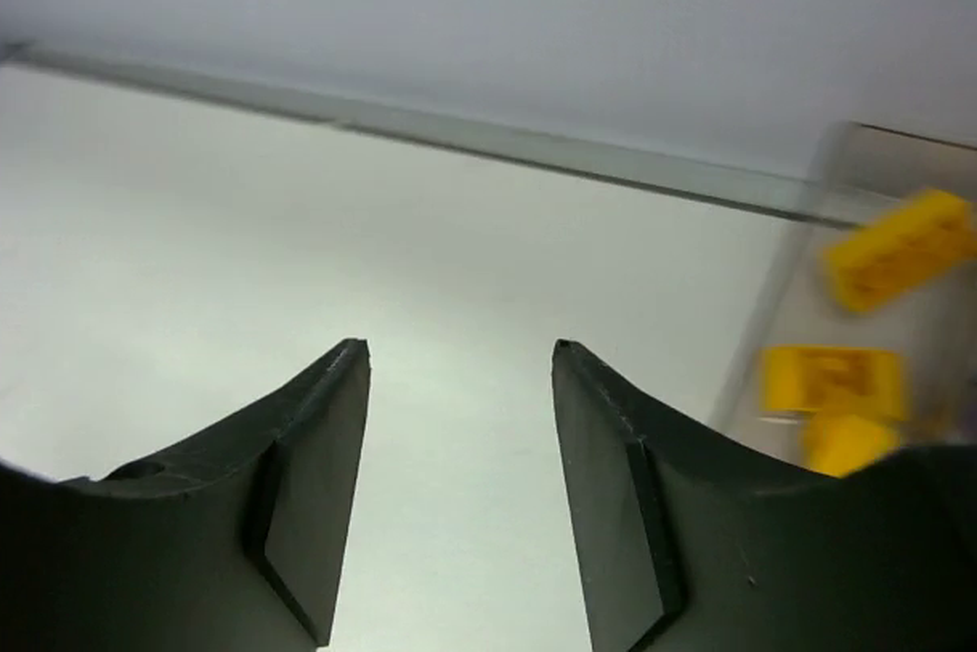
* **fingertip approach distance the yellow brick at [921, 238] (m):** 0.12
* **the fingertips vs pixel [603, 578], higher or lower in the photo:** higher
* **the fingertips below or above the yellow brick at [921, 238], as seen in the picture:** below
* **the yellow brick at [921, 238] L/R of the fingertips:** right
